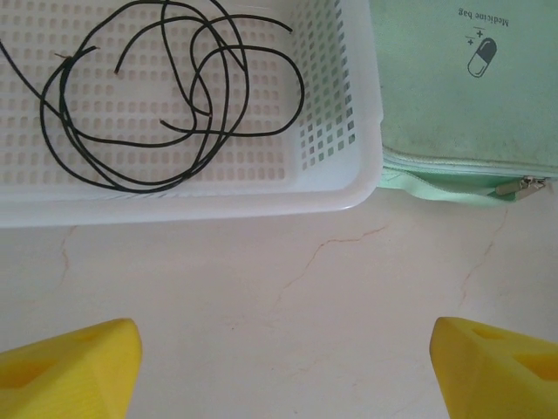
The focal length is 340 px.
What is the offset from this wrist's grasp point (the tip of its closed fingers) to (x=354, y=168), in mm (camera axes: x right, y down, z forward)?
(50, -63, 144)

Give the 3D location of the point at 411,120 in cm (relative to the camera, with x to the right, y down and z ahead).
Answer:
(10.1, -6.8, 26.3)

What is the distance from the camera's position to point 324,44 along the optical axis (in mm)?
281

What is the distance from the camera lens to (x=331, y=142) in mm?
272

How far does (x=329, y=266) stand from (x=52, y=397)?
0.276 meters

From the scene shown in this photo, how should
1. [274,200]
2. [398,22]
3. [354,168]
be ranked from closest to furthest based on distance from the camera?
[274,200] → [354,168] → [398,22]

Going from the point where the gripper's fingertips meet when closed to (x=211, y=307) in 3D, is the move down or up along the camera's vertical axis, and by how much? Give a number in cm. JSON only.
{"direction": "down", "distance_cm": 5.0}

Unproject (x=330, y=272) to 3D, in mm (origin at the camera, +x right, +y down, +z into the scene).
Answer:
(47, 60, 322)

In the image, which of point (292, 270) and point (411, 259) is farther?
point (411, 259)

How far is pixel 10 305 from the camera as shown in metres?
0.266

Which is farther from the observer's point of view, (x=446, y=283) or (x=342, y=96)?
(x=446, y=283)

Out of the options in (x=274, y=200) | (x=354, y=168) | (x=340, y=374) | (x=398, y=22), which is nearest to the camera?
(x=274, y=200)

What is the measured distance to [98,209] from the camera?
19.2 cm

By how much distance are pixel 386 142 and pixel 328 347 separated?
18.7 cm

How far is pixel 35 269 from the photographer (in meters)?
0.274

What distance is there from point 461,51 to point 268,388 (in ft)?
1.086

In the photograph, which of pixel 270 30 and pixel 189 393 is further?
pixel 270 30

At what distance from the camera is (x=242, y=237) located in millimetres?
311

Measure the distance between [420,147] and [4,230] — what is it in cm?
33.6

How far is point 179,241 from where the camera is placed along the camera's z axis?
0.300m

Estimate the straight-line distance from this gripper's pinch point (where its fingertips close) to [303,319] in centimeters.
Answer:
22.7

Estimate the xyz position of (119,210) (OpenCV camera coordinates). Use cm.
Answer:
(-9.1, 0.1, 19.5)

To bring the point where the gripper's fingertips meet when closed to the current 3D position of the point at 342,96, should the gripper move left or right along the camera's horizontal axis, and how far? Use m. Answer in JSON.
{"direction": "right", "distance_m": 0.046}

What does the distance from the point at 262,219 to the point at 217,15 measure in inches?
8.08

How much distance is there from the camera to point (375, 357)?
12.46 inches

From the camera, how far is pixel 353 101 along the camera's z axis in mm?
246

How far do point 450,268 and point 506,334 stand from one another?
29.8 centimetres
